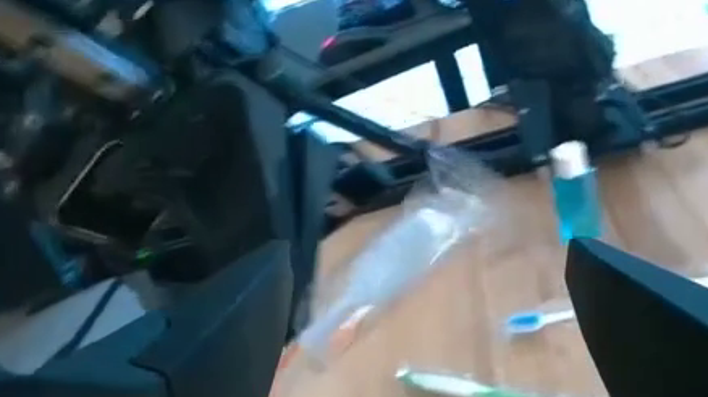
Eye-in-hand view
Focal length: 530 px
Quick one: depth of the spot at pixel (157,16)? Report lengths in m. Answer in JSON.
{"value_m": 0.200}
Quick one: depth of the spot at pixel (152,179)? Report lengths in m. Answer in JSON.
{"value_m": 0.176}
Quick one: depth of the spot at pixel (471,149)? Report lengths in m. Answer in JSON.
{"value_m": 0.595}
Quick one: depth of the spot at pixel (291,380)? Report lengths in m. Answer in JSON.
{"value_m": 0.450}
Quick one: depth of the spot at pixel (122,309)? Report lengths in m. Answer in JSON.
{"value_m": 2.263}
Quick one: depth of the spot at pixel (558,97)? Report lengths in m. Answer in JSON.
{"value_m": 0.516}
